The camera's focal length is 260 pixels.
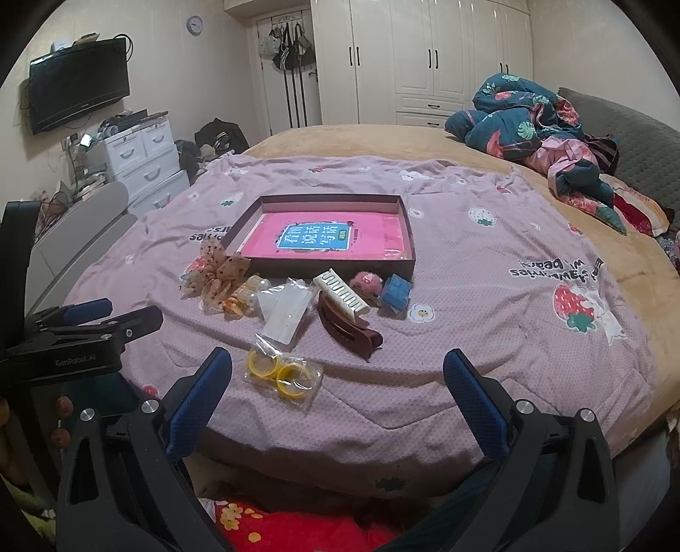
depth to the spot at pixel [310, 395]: 24.5cm
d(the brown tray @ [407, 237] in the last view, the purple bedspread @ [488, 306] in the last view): 17.1cm
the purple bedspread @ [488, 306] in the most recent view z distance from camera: 30.2cm
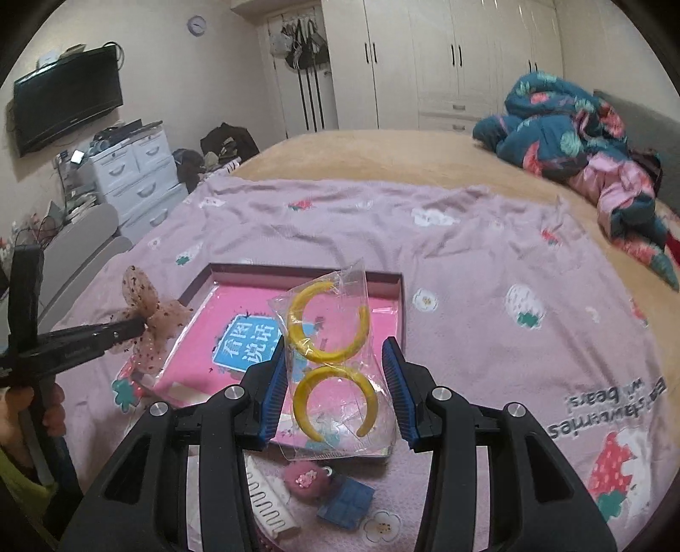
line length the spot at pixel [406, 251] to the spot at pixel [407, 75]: 237.1cm
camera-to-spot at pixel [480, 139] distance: 102.9cm
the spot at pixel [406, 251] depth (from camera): 40.4cm
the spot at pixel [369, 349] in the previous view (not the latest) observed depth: 25.9cm
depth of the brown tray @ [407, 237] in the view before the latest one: 40.8cm
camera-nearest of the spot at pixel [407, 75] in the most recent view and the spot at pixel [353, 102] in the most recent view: the spot at pixel [407, 75] in the most recent view
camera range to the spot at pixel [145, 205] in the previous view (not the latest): 118.1cm
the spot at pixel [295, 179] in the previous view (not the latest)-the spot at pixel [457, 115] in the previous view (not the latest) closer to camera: the spot at pixel [295, 179] in the previous view (not the latest)
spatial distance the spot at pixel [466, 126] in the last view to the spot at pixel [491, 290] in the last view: 245.1cm
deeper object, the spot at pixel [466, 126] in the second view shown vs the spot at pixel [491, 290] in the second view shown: the spot at pixel [466, 126] in the second view shown
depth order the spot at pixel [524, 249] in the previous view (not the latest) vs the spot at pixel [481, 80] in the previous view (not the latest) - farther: the spot at pixel [481, 80] in the previous view (not the latest)
